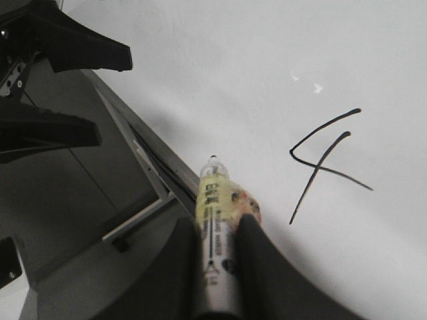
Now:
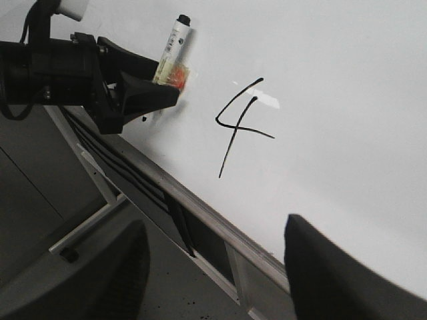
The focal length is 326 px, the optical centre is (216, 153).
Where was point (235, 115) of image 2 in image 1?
[318, 150]
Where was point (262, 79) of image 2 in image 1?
[359, 110]
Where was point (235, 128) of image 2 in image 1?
[315, 167]
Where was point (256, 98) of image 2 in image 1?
[349, 134]
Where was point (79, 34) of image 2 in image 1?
moved
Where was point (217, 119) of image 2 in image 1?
[292, 152]
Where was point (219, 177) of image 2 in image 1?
[290, 223]
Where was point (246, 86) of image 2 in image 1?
[336, 116]
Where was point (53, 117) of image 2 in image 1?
[113, 113]
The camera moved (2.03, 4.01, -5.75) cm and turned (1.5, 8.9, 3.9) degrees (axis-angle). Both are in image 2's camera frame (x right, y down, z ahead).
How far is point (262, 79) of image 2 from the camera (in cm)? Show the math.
Same point in image 1: (359, 110)
Lens distortion: small
With the camera's turn undone = (359, 110) rotated by (-1.5, -8.9, -3.9) degrees = (299, 113)
Shift in x = 299 - 262 = 37 px
Pixels from centre = 299 - 216 = 83 px
Depth = (focal length × move right - pixels from centre × move ahead) / shift = (326 × 2.03 - 83 × (-5.75)) / 37 = (661.78 - (-477.25)) / 37 = 1139.03 / 37 = 30.8 cm
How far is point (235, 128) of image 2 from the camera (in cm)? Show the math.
Same point in image 1: (315, 167)
Lens distortion: small
With the camera's turn undone = (315, 167) rotated by (-1.5, -8.9, -3.9) degrees = (263, 170)
Shift in y = 170 - 128 = 42 px
Pixels from centre = 170 - 153 = 17 px
Depth = (focal length × move down - pixels from centre × move ahead) / shift = (326 × 4.01 - 17 × (-5.75)) / 42 = (1307.26 - (-97.75)) / 42 = 1405.01 / 42 = 33.5 cm
